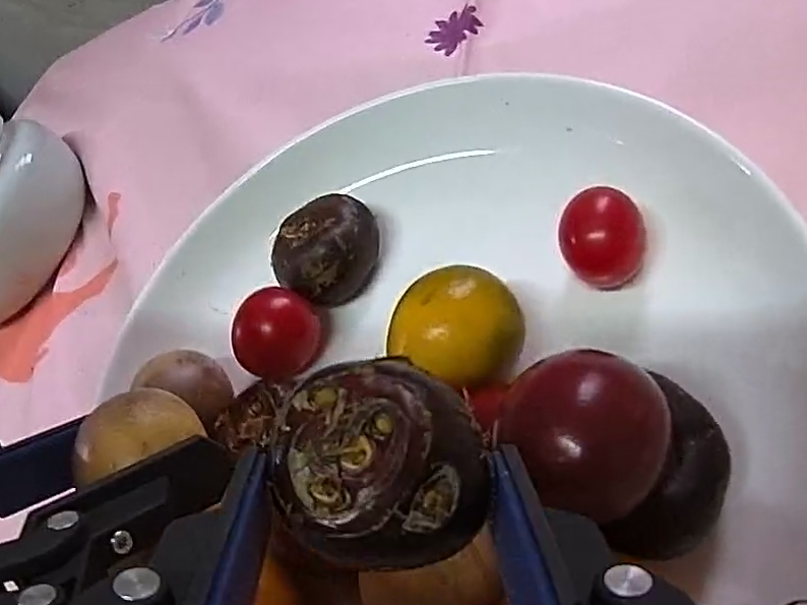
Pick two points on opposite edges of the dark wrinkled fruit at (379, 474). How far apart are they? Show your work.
True span ≈ 4.0 cm
Endpoints: (356, 361), (400, 570)
Span in pixels = sqrt((400 - 356)^2 + (570 - 361)^2) = 214 px
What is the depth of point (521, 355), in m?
0.192
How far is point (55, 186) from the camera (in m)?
0.330
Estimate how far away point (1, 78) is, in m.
1.153
